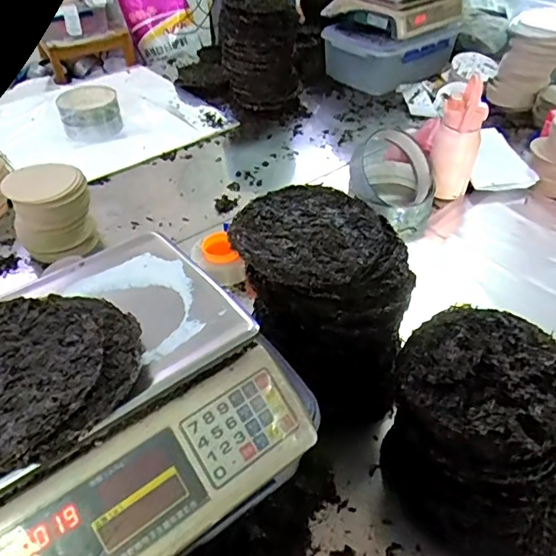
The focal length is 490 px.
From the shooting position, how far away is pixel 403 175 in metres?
1.177

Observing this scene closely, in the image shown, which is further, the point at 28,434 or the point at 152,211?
the point at 152,211

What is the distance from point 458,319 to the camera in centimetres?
63.9

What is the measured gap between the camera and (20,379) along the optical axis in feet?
1.412

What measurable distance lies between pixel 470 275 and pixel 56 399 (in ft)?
2.789

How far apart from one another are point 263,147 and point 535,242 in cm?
70.4

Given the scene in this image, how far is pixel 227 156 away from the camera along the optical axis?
4.290 ft

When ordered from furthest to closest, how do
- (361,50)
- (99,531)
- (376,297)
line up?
(361,50) > (376,297) > (99,531)

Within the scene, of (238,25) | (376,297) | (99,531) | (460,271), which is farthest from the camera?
(238,25)

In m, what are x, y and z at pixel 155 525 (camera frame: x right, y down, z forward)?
(-0.112, 0.226, 0.452)

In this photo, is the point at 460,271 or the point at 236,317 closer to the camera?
the point at 236,317

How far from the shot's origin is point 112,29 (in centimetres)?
252.2

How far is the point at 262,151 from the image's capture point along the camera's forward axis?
1.309m

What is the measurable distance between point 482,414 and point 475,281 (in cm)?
54.1

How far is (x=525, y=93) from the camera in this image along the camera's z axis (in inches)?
56.65

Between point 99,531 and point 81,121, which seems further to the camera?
point 81,121

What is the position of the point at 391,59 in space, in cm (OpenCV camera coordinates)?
(33.0, -63.8, 144.5)

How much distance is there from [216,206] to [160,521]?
31.54 inches

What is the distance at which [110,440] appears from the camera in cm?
45.5

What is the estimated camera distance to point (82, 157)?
1.415 m

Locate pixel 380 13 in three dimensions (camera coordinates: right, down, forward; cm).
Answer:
(28.5, -73.6, 137.7)

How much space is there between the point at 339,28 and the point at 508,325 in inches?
48.84

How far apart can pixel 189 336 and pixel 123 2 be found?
249.1 centimetres
